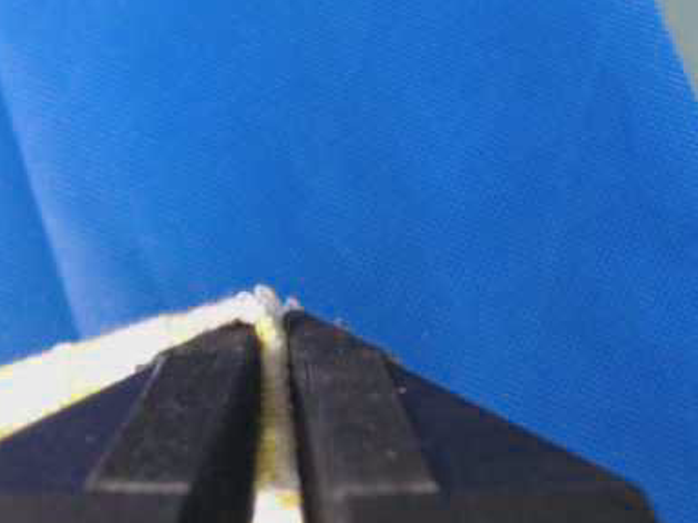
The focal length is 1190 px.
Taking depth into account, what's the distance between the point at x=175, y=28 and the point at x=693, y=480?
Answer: About 15.3 centimetres
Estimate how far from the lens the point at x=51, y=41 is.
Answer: About 26.6 centimetres
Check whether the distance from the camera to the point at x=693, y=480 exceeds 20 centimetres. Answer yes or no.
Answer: Yes
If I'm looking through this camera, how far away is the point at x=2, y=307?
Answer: About 25.0 centimetres
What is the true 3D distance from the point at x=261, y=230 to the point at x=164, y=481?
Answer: About 17.5 centimetres
